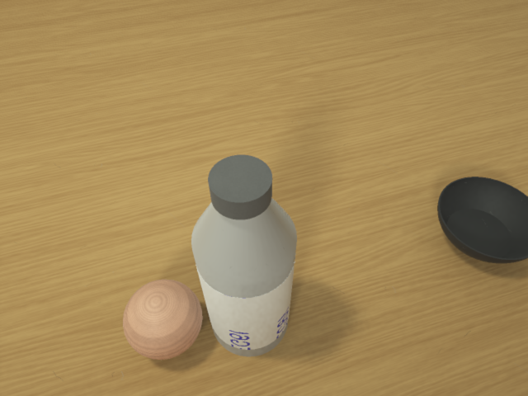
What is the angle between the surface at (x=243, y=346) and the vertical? About 0 deg
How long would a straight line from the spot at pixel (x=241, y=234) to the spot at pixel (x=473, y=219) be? About 261 mm
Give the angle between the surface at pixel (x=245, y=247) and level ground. About 63 deg
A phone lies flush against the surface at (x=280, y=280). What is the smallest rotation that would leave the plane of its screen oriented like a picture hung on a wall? About 0 deg
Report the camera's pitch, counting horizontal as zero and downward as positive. About 51 deg
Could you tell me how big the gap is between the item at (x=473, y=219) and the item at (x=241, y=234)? About 140 mm
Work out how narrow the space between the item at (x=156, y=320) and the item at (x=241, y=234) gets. About 4 mm
